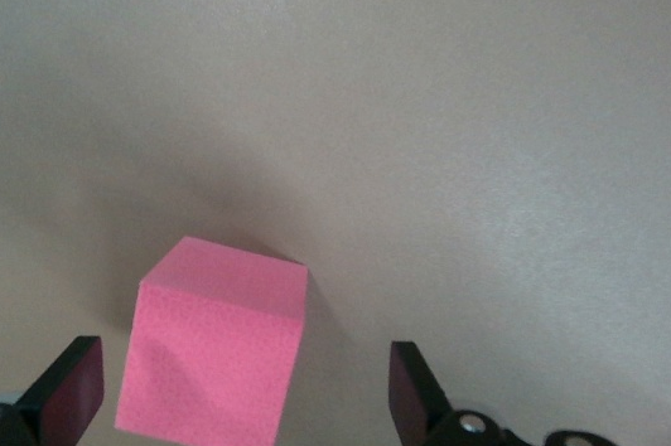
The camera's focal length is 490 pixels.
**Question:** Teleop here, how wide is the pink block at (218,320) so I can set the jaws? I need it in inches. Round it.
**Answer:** 2 inches

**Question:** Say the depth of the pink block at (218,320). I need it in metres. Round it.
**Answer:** 0.17 metres

